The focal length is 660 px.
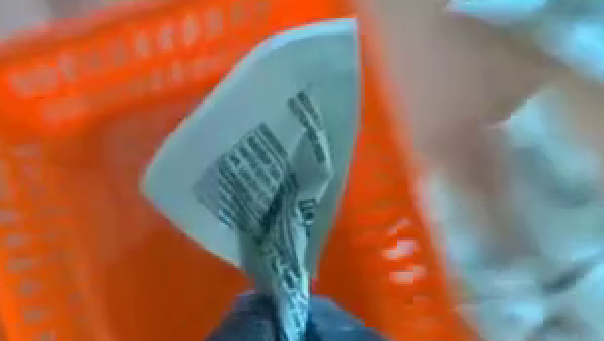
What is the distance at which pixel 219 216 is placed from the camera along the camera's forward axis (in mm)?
101

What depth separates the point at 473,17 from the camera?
9.25 inches

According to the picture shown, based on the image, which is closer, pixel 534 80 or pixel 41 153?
pixel 41 153

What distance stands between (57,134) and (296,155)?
13.3cm

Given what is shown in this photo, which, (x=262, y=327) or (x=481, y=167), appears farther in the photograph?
(x=481, y=167)

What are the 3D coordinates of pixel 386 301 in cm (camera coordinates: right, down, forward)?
(2.7, 4.4, 22.1)

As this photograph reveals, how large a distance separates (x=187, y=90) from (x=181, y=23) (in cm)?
3.8

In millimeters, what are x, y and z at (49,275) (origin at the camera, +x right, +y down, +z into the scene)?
(-74, 31, 184)

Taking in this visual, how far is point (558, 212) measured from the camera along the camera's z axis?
227mm

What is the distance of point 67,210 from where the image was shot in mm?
209

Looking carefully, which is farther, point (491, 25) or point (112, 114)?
point (491, 25)

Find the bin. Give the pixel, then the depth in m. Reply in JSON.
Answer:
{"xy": [80, 307], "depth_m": 0.199}

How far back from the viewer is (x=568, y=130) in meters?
0.232

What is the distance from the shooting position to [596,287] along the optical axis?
0.225 metres

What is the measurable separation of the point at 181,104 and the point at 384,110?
7.2cm

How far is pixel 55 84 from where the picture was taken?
0.184 meters

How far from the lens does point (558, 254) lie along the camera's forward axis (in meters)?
0.226
